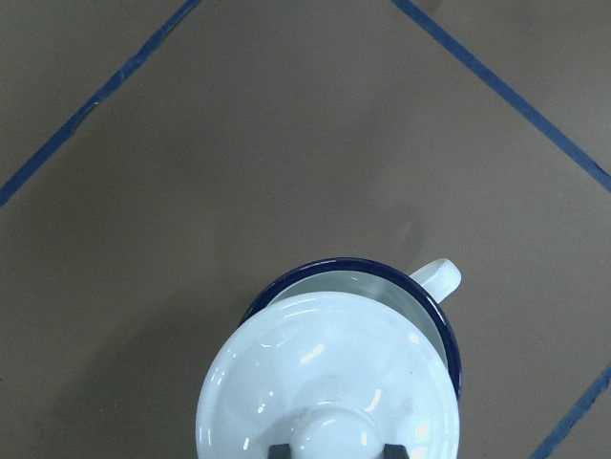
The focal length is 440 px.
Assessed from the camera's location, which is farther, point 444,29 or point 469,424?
point 444,29

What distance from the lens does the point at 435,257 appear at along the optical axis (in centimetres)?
30.9

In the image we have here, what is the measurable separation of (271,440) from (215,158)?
21.0cm

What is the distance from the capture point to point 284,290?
8.36 inches

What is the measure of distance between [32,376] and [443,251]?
29.7 centimetres

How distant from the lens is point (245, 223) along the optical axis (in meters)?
0.313

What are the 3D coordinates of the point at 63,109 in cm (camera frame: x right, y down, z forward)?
(-17.6, -8.9, 32.1)

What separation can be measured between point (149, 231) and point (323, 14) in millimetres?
202

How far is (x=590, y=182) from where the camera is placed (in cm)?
31.3

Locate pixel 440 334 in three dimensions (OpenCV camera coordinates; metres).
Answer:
(0.065, 0.050, 0.214)

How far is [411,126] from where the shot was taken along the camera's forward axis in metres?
0.317

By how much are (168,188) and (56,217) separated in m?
0.082

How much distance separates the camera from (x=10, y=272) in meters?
0.311

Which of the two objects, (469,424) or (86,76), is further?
(86,76)

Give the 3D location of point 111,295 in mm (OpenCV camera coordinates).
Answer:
(-135, 45, 309)

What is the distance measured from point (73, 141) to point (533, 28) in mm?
344

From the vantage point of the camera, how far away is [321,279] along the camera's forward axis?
21.5 centimetres

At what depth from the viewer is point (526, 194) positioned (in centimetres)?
31.2

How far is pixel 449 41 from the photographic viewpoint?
323 mm

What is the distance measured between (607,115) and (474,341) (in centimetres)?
18.9
